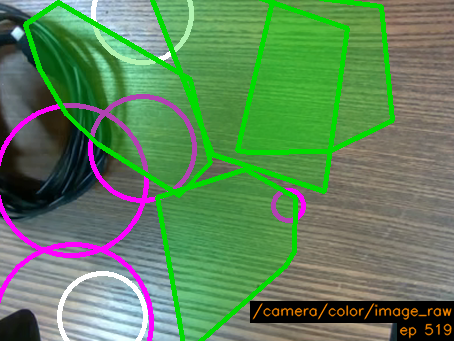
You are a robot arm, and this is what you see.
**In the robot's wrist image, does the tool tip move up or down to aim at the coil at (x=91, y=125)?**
up

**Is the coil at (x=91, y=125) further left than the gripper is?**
yes

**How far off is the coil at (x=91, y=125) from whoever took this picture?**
23.2 cm

